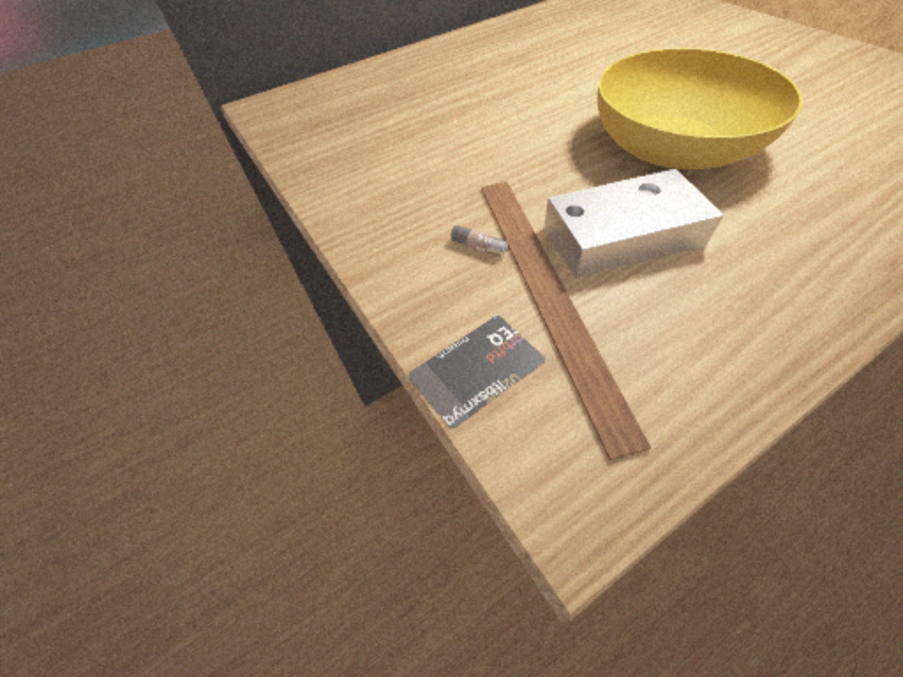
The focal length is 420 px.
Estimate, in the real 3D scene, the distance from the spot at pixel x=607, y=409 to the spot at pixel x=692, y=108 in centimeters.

Around 40.0 cm.

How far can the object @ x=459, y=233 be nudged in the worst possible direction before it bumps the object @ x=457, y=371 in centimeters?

Around 6.1 cm.

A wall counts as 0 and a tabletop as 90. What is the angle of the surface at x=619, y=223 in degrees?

Around 90°.

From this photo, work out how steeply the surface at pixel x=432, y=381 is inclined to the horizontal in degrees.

Around 0°.

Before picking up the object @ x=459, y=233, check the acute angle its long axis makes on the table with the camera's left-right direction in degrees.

Around 30°.

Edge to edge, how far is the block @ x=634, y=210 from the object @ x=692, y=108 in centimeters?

Around 1.6 cm.

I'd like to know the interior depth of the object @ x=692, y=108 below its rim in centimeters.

Around 5.3 cm.

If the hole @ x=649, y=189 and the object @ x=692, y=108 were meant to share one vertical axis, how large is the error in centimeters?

Around 14.0 cm.

